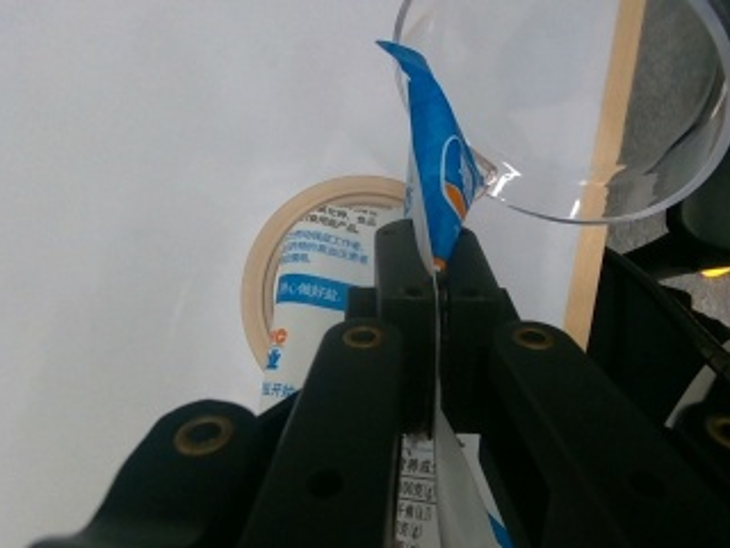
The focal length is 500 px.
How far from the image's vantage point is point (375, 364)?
0.074 meters

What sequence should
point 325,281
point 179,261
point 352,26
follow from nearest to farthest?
1. point 325,281
2. point 179,261
3. point 352,26

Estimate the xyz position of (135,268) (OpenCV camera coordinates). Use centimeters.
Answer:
(-10.7, -0.3, 23.6)

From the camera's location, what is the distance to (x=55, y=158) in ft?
0.770

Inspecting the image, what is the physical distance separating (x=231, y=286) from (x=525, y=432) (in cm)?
19.7

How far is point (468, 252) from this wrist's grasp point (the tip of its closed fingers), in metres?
0.013

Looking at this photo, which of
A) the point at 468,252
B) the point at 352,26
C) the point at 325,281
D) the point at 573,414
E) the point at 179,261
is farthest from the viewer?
the point at 352,26

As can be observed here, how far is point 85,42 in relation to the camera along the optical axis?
0.242m

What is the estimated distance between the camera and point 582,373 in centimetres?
6.9

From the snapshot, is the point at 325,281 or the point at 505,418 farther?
the point at 325,281

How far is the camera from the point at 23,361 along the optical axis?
0.224 metres

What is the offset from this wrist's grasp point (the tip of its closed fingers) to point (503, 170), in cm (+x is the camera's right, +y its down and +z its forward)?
(3.0, -2.5, 3.2)

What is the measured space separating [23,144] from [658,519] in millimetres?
275

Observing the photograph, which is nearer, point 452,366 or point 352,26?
point 452,366

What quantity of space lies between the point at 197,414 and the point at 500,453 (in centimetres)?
4.5

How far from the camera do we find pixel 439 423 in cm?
8.7

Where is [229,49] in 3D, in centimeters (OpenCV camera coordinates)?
(-6.8, -11.4, 25.3)

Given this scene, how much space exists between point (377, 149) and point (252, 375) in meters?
0.131

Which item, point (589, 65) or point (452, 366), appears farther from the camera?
point (589, 65)

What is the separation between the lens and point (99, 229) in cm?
23.5

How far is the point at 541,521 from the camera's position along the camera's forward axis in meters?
0.063

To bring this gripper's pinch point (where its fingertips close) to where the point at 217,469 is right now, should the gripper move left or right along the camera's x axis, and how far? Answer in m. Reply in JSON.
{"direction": "left", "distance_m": 0.026}

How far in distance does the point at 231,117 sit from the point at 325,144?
0.048 meters

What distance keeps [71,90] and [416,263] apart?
0.720 feet

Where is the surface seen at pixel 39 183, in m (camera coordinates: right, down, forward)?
(-0.149, -0.041, 0.232)

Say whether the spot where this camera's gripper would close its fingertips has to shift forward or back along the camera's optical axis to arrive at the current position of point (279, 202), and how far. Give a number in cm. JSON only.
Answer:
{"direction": "forward", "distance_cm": 14.3}

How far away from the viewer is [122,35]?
0.245m
